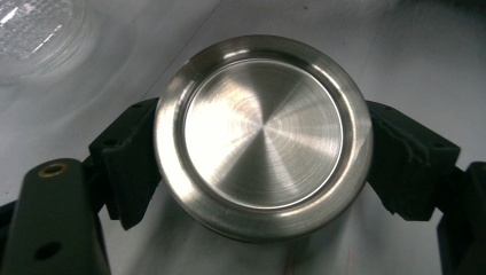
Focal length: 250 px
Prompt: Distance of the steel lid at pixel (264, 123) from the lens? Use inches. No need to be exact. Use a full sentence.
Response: In camera coordinates, the steel lid at pixel (264, 123) has a depth of 3in.

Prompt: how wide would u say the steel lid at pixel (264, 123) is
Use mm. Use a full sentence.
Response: Side to side, the width of the steel lid at pixel (264, 123) is about 68mm.

